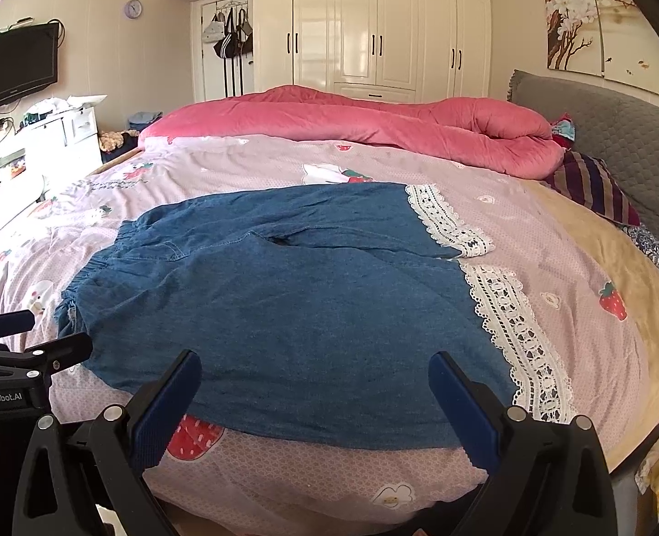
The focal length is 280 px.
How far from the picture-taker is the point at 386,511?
13.0 centimetres

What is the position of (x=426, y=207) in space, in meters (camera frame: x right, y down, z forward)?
(0.158, -0.098, 0.433)

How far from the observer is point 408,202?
43.8 centimetres

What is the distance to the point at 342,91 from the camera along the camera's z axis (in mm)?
2353

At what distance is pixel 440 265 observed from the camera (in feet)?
0.909

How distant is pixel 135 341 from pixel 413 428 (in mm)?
220

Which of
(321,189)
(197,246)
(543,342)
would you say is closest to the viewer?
(543,342)

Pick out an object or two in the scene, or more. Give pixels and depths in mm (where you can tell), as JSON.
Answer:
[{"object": "rolled pink quilt", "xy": [364, 121], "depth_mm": 714}, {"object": "striped pillow", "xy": [597, 185]}, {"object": "grey padded headboard", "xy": [614, 126]}, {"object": "wall clock", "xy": [133, 8]}, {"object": "wall-mounted television", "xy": [9, 73]}]

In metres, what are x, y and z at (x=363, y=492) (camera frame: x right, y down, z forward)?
(0.024, 0.144, 0.137)

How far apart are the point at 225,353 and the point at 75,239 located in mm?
392

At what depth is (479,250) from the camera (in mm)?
322

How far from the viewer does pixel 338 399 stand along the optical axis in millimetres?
169

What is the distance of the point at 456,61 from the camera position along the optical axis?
1.993 metres

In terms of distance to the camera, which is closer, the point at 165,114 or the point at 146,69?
the point at 146,69

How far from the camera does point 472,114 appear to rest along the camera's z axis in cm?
86.5

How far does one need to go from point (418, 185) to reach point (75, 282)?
0.530m

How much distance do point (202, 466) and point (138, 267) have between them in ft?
0.720

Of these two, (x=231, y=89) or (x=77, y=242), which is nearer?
(x=77, y=242)
